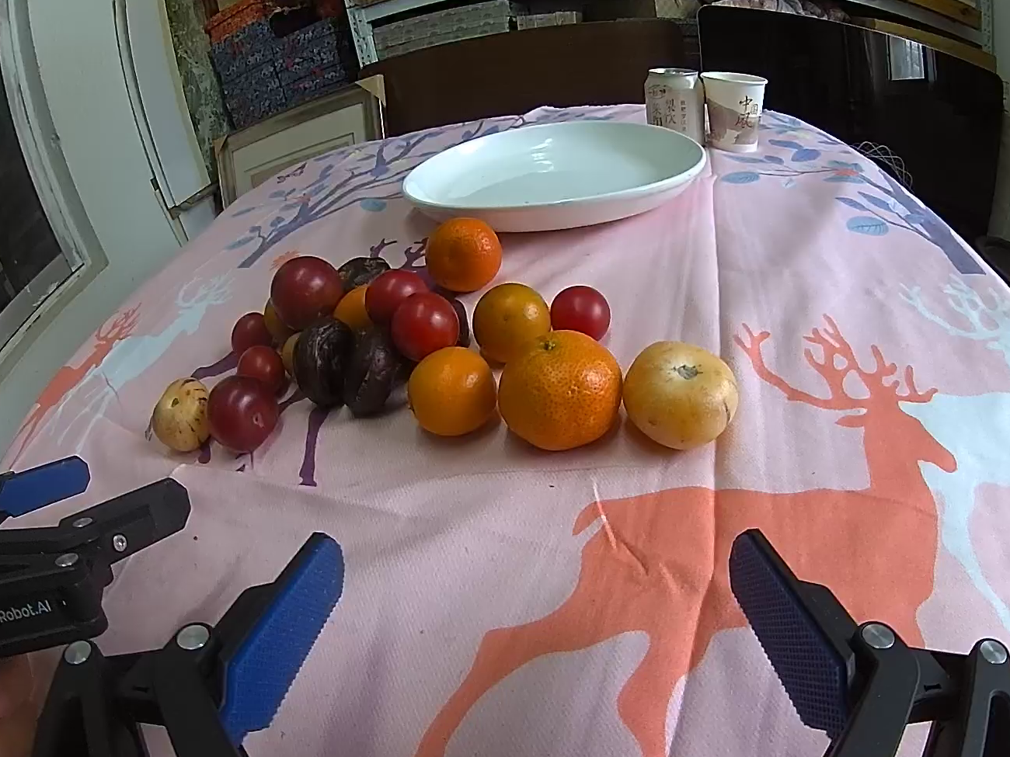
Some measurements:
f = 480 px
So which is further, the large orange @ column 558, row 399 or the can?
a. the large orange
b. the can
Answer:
b.
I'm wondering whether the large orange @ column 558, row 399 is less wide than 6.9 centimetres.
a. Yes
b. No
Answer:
a.
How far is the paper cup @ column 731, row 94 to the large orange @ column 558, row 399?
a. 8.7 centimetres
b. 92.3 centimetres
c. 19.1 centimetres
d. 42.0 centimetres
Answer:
d.
